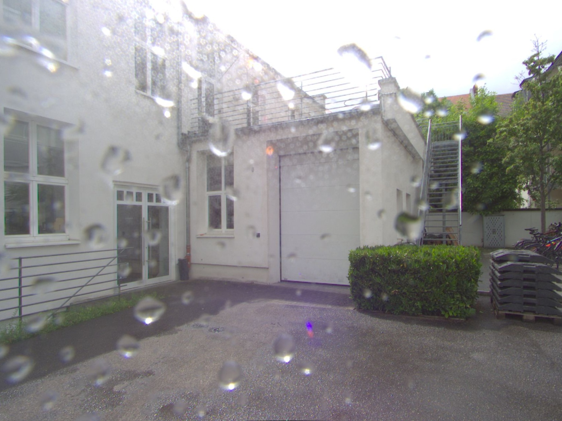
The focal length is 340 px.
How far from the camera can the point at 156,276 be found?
1029 cm

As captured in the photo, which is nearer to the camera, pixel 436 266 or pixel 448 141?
pixel 436 266

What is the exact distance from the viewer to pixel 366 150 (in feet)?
25.7

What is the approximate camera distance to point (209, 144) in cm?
995

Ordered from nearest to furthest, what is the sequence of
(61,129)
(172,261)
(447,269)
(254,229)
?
(447,269), (61,129), (254,229), (172,261)

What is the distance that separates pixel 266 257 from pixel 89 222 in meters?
4.17

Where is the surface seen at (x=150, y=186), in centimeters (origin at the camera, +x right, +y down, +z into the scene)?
(-348, -61, 923)

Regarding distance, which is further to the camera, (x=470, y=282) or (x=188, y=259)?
(x=188, y=259)

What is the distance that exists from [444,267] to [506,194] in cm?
1329

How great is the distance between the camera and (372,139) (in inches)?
305

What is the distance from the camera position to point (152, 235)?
36.0 ft

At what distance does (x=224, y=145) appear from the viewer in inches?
382

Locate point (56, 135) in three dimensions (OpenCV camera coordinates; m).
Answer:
(-4.97, -1.59, 7.71)

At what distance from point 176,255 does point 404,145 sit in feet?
24.2

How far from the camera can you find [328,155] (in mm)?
8982

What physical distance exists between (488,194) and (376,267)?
1261 centimetres

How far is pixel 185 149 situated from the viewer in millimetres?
10086

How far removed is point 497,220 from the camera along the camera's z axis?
1563cm

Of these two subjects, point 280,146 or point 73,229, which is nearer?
point 73,229

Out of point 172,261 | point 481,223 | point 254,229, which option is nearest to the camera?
point 254,229

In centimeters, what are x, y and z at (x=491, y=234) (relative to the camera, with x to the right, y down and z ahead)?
(974, 108, 1581)

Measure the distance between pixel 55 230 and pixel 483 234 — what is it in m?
17.3

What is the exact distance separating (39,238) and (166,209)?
4289 mm
